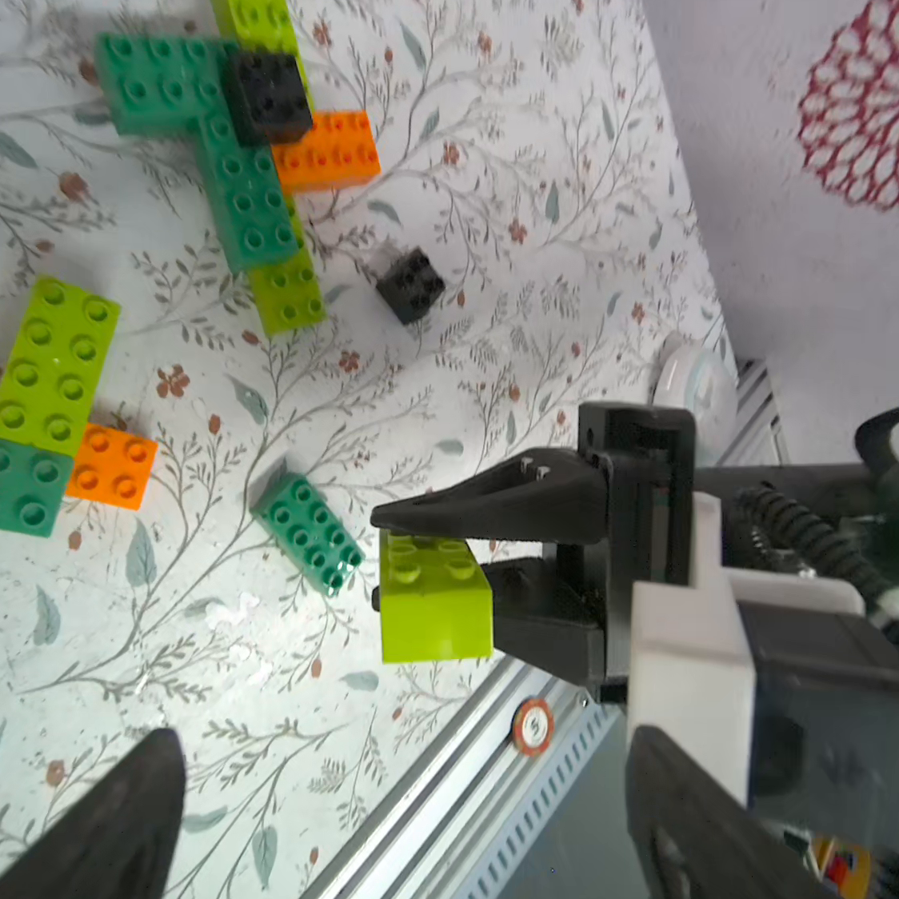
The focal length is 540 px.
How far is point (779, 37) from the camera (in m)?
0.506
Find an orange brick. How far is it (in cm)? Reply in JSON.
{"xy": [331, 159], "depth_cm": 29.1}
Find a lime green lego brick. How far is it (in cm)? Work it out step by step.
Position in the image: (43, 402)
Edges: (28, 445), (80, 289)
Span in the image = sqrt((80 - 28)**2 + (445 - 289)**2) = 164 px
Actual span ~ 6.5 cm
Depth = focal length * actual span / span in the image = 540 * 6.5 / 164 = 21.4 cm
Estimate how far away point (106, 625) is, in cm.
26.3
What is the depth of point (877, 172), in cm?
50.4
